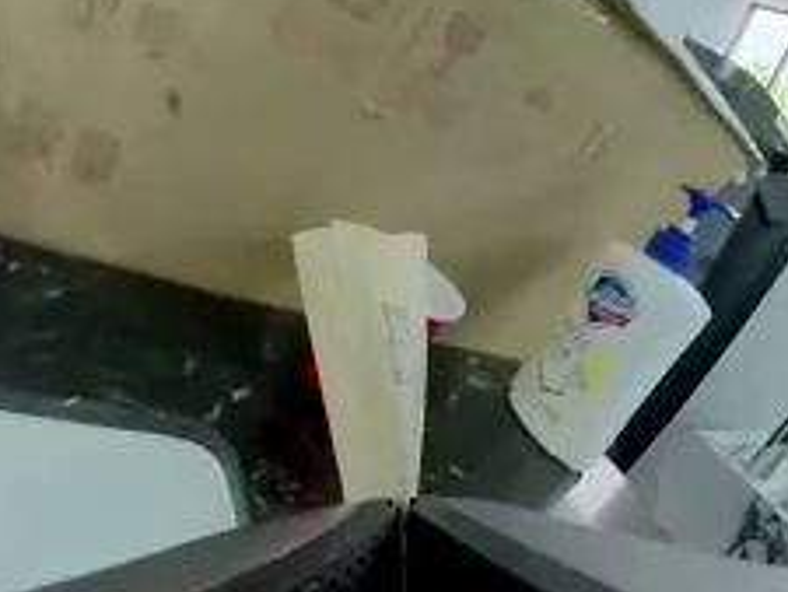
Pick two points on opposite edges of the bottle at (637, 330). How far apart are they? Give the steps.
Real span ≈ 7.0 cm
Edge pixels: (586, 292), (673, 357)
Span in the image = √((673 − 586)² + (357 − 292)²) = 109 px
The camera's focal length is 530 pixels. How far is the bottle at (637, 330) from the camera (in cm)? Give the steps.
Depth = focal length × real span / span in the image = 530 × 7.0 / 109 = 34.0 cm
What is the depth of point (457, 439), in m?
0.31
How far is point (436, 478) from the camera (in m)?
0.27
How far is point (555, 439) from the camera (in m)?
0.33
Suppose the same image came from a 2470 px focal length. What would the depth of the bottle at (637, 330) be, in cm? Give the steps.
Depth = focal length × real span / span in the image = 2470 × 7.0 / 109 = 158.6 cm
